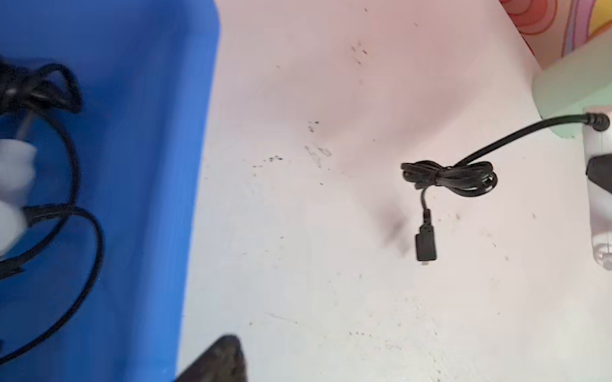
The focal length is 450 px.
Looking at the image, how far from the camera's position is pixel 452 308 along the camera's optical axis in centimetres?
43.4

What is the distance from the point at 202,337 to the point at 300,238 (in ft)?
0.302

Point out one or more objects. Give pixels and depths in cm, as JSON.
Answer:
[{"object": "hot melt glue gun", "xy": [608, 212], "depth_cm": 27.0}]

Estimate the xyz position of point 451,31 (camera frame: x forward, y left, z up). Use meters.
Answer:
(0.551, -0.189, 0.195)

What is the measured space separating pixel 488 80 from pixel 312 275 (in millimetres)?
347

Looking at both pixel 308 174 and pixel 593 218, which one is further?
pixel 308 174

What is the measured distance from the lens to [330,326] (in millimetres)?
384

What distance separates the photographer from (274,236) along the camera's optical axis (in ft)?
1.268

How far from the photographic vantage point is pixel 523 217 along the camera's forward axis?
1.668ft

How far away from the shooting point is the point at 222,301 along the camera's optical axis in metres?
0.360

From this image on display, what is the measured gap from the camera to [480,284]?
1.491 feet

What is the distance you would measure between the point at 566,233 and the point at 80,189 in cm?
51.2

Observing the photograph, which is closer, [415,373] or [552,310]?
[415,373]

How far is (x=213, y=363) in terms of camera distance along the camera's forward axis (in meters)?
0.098

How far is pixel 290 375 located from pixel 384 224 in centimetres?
13.8

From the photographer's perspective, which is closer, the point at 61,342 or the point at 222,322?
the point at 61,342

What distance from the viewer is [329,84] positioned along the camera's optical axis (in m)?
0.447

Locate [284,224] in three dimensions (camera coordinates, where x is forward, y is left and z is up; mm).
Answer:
(393, 12, -23)
